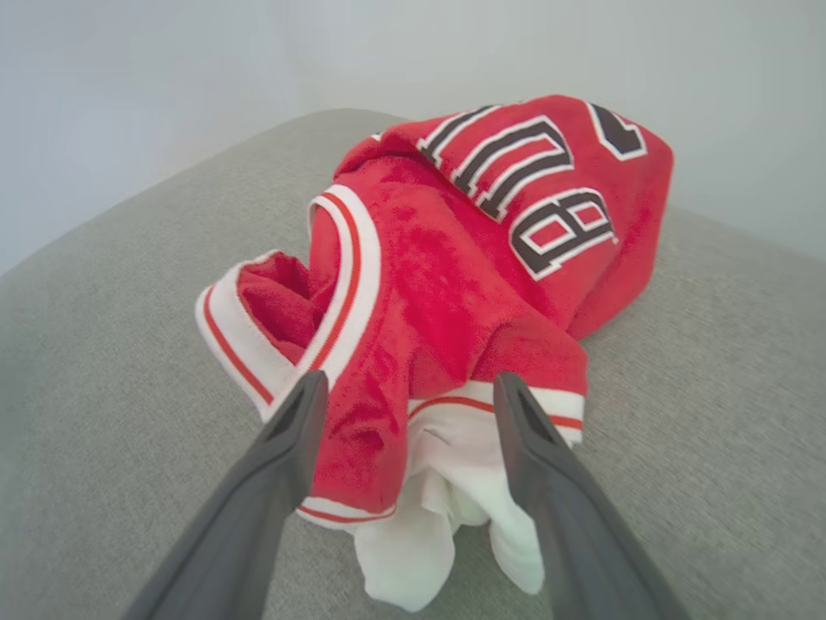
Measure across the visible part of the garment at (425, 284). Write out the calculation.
Actual size ≈ 17.6 cm
Endpoints: (337, 529), (490, 106)
Apparent size = √((490 − 337)² + (529 − 106)²) = 450 px
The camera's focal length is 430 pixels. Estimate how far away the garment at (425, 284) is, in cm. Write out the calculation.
Depth = focal length × actual size / apparent size = 430 × 17.6 / 450 = 16.8 cm
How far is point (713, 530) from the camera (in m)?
0.165
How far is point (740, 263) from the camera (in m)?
0.268
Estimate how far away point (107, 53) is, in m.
0.697
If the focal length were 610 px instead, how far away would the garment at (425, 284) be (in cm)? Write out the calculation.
Depth = focal length × actual size / apparent size = 610 × 17.6 / 450 = 23.9 cm
